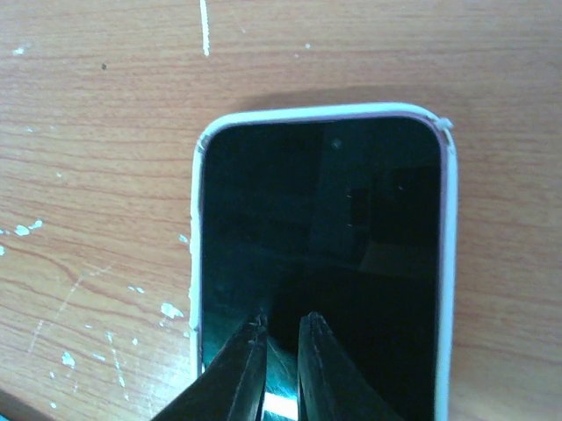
depth to the black-screened phone @ x=351, y=246: 9.2 centimeters
distance the black-screened phone @ x=351, y=246 to the point at x=500, y=186: 4.5 centimeters
the point at x=529, y=217 depth from viewpoint: 9.3 centimeters
lens-to-point at x=504, y=88 distance: 9.4 centimeters
viewer distance to the point at x=183, y=348: 12.5 centimeters
camera range to the point at x=236, y=177: 10.3 centimeters
the point at x=435, y=350 camera range: 8.6 centimeters
viewer distance to the point at x=500, y=186: 9.5 centimeters
